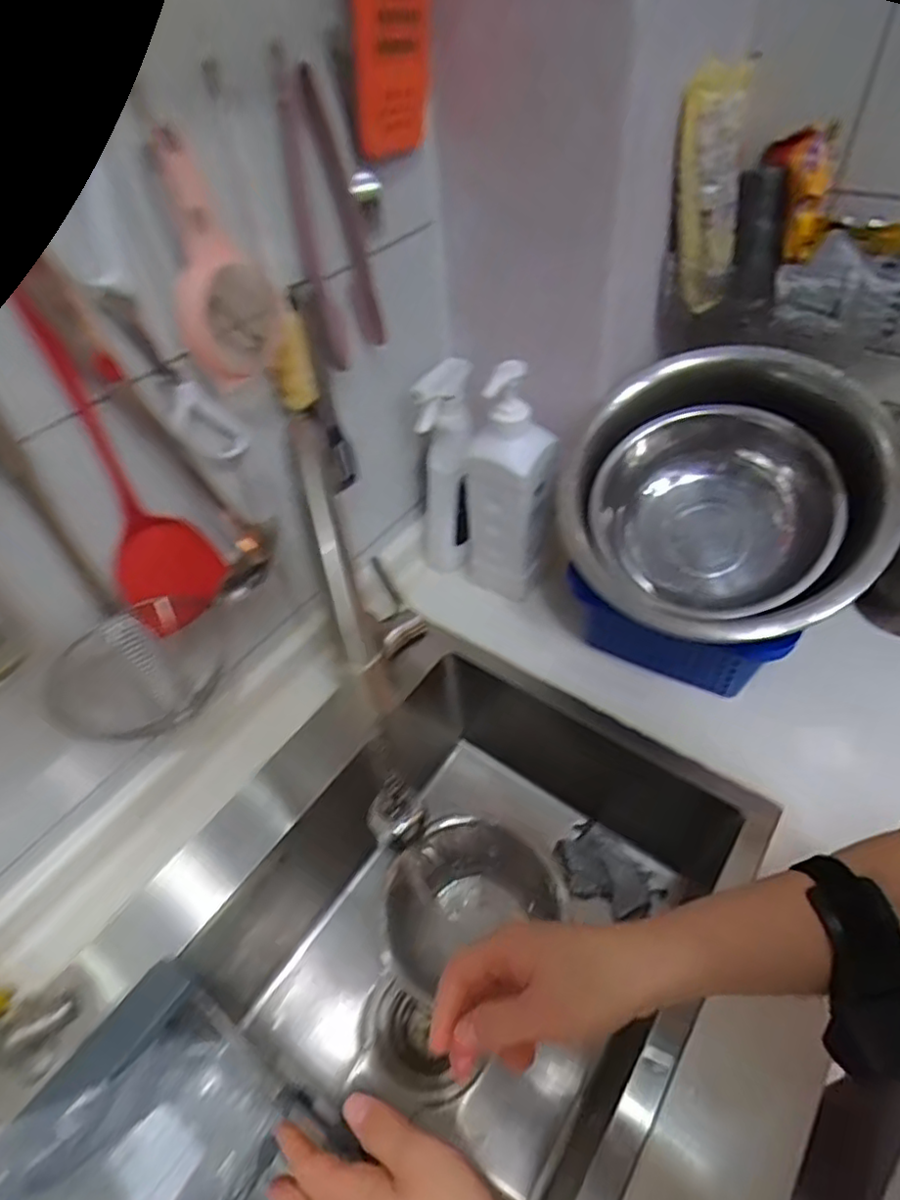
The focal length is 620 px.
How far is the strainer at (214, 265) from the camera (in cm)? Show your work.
Opposite edges: (148, 140), (275, 348)
Physical size ≈ 17.4 cm
Size in pixels = √((275 - 148)² + (348 - 140)²) = 244 px
Depth = focal length · physical size / size in pixels = 620 · 17.4 / 244 = 44.2 cm
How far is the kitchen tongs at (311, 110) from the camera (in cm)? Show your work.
Opposite edges: (276, 43), (346, 367)
Physical size ≈ 26.6 cm
Size in pixels = √((346 - 276)² + (367 - 43)²) = 331 px
Depth = focal length · physical size / size in pixels = 620 · 26.6 / 331 = 49.8 cm
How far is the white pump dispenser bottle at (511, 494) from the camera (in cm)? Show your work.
Opposite edges: (524, 362), (490, 591)
Physical size ≈ 25.7 cm
Size in pixels = √((524 - 490)² + (591 - 362)²) = 232 px
Depth = focal length · physical size / size in pixels = 620 · 25.7 / 232 = 68.7 cm
